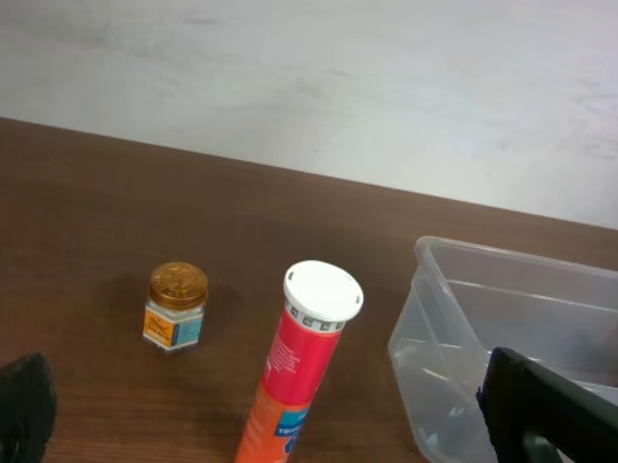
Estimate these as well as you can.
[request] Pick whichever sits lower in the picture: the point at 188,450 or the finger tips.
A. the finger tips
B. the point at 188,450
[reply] B. the point at 188,450
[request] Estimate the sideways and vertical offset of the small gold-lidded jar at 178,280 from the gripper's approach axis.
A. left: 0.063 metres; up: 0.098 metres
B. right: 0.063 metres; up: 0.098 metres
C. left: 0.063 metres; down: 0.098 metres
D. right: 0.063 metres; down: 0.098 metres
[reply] C. left: 0.063 metres; down: 0.098 metres
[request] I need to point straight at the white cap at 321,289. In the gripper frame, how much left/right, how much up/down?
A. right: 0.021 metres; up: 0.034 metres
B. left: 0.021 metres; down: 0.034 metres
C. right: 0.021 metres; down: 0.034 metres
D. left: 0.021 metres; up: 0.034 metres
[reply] C. right: 0.021 metres; down: 0.034 metres
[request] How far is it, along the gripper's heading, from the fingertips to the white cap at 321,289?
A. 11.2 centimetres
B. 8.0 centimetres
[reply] B. 8.0 centimetres
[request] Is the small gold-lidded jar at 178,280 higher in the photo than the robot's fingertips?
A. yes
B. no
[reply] A. yes
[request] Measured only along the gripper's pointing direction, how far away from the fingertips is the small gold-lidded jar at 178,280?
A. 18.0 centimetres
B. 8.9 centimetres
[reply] A. 18.0 centimetres
